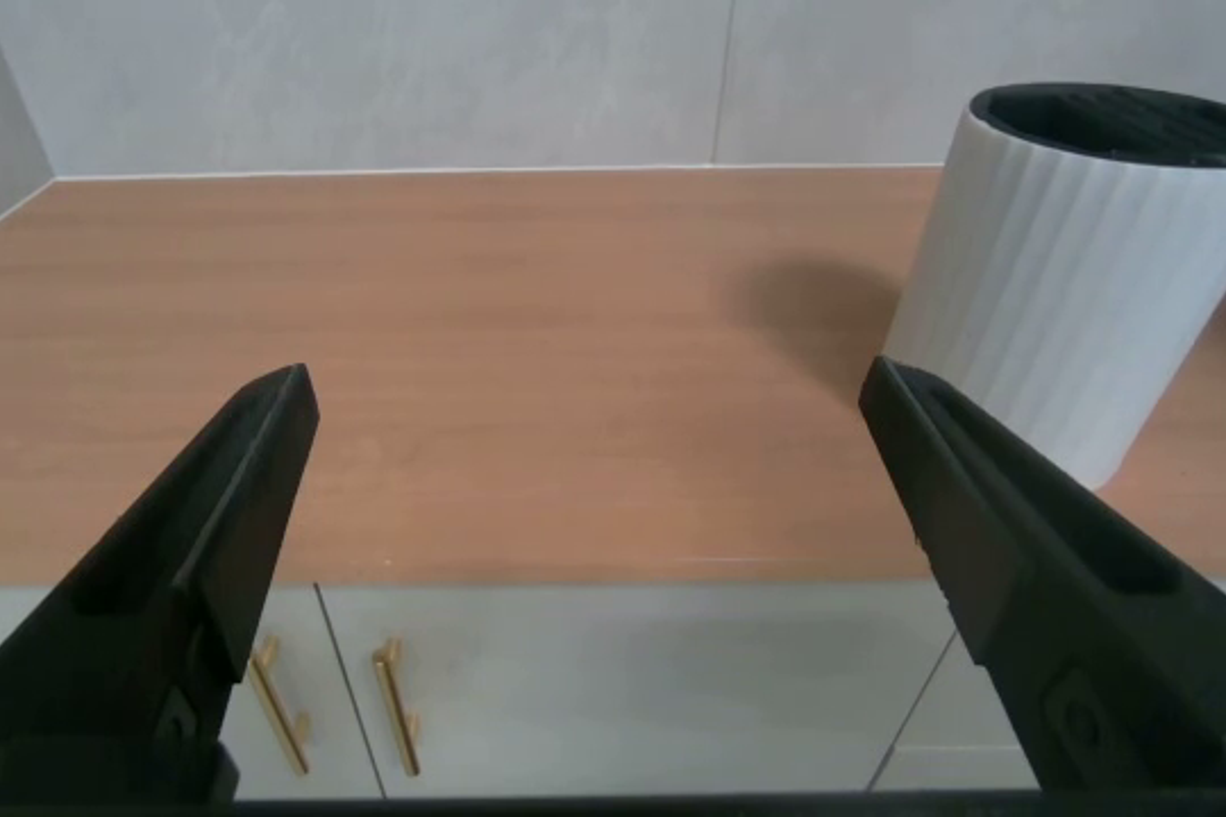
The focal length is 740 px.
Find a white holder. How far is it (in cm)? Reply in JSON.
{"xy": [1075, 250], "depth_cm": 34.2}
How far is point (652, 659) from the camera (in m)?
0.459
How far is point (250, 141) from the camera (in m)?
0.841
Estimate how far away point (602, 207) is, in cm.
77.6
